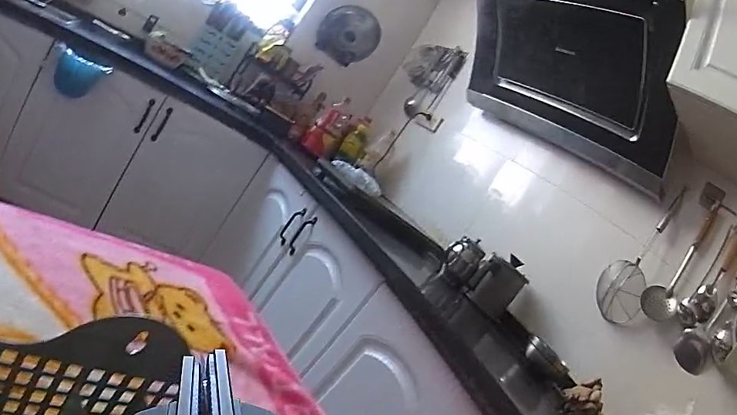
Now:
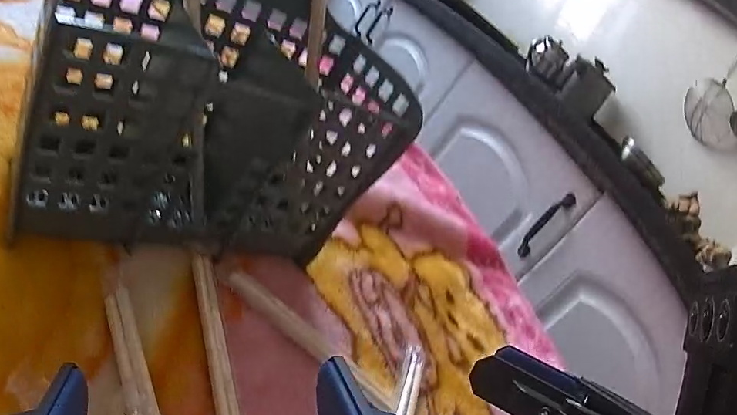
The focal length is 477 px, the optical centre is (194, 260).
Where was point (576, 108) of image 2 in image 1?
[488, 305]
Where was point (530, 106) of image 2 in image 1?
[428, 333]
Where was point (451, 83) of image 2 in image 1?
[360, 304]
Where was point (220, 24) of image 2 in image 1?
[111, 393]
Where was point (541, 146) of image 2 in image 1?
[434, 372]
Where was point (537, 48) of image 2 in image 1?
[454, 249]
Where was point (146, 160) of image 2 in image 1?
out of view
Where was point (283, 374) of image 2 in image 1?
out of view
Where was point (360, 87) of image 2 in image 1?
out of view
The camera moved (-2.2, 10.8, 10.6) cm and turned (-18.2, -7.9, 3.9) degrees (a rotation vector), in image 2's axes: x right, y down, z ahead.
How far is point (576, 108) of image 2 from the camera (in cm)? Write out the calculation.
Same point in image 1: (488, 305)
Lens distortion: too large to triangulate
Depth by eye ≈ 85.1 cm
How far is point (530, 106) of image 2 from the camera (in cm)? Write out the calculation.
Same point in image 1: (428, 333)
Lens distortion: too large to triangulate
Depth by eye ≈ 58.4 cm
